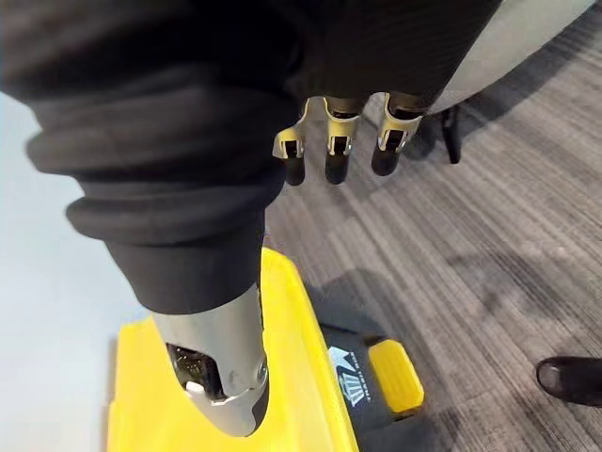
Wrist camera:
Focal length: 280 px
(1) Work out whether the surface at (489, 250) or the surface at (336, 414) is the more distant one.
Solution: the surface at (489, 250)
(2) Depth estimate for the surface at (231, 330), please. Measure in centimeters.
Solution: approximately 7.2 centimeters
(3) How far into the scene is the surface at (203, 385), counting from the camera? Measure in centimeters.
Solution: approximately 7.7 centimeters
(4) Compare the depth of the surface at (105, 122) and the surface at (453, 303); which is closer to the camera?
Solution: the surface at (105, 122)
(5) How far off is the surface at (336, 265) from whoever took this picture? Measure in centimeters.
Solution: approximately 74.7 centimeters
